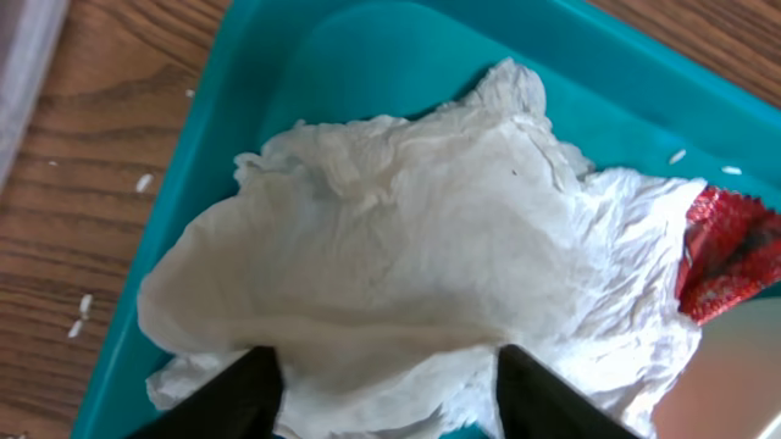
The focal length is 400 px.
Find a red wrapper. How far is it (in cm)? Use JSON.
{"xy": [730, 264], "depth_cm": 13.2}
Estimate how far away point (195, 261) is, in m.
0.098
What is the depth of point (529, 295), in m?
0.105
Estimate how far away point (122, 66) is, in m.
0.112
